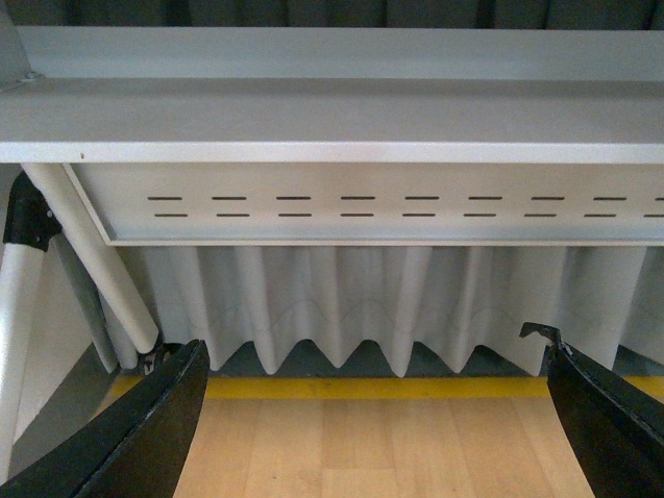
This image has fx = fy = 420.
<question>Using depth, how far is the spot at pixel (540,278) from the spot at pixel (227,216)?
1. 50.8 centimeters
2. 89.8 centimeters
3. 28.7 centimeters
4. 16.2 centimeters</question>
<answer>1</answer>
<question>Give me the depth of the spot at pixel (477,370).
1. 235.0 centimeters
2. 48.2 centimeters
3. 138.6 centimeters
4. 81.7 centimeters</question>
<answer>4</answer>
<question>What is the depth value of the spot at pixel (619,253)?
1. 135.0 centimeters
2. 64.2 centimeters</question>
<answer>2</answer>
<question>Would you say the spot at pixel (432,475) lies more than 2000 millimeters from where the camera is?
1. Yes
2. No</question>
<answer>2</answer>
